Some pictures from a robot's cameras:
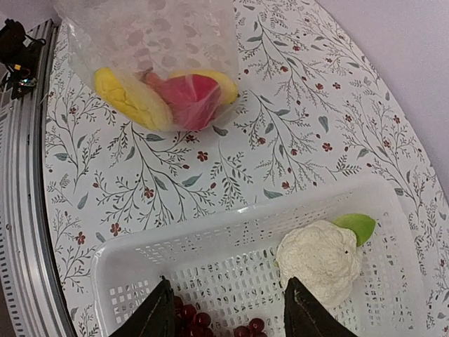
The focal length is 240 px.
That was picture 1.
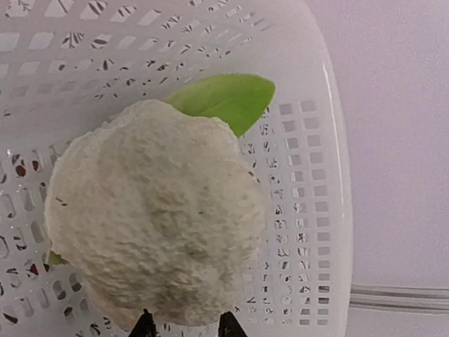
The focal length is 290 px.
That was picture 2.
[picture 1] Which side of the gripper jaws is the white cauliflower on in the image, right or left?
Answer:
Right.
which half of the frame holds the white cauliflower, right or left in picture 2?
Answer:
Left.
